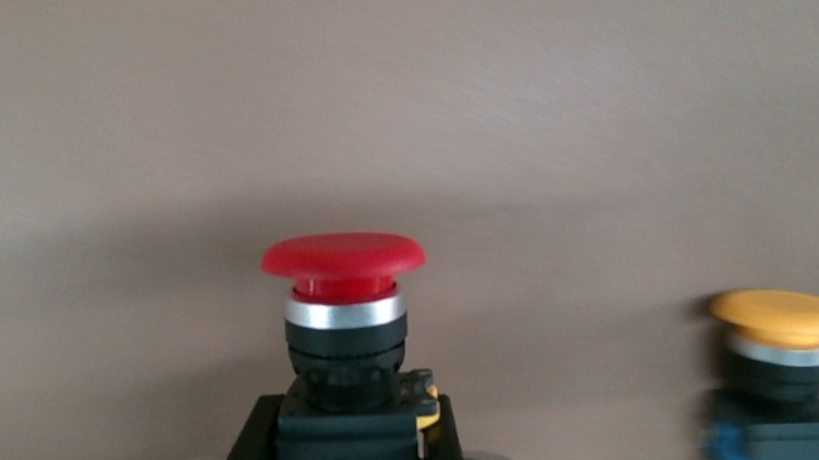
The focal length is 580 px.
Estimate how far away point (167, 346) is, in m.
0.22
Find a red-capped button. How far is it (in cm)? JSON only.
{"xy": [346, 268], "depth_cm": 13.0}
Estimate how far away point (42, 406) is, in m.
0.22
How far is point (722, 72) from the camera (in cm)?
20.8
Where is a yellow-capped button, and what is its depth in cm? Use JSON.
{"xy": [776, 317], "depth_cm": 19.0}
